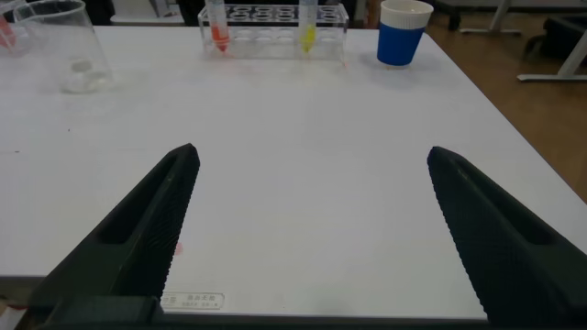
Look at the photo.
**Question:** I'm trying to tell which is farther from the camera, the surface at <86, 208> or the surface at <83, 37>. Answer in a sentence.
**Answer:** Comparing the surface at <83, 37> and the surface at <86, 208>, the more distant object is the surface at <83, 37>.

**Question:** I'm trying to tell which is farther from the camera, the surface at <86, 155> or the surface at <250, 98>. Answer in a sentence.
**Answer:** Comparing the surface at <250, 98> and the surface at <86, 155>, the more distant object is the surface at <250, 98>.

**Question:** I'm trying to tell which is farther from the camera, the surface at <359, 214> or the surface at <161, 115>. Answer in a sentence.
**Answer:** Comparing the surface at <161, 115> and the surface at <359, 214>, the more distant object is the surface at <161, 115>.

**Question:** How far apart, point to point, are the surface at <161, 115> and the surface at <86, 155> in millimeters? Answer in a sentence.
**Answer:** The distance separating the surface at <161, 115> and the surface at <86, 155> is roughly 100 millimeters.

**Question:** The surface at <182, 144> — depth in millimeters? Answer in a sentence.
**Answer:** Measured from the camera, the surface at <182, 144> is 347 millimeters away.

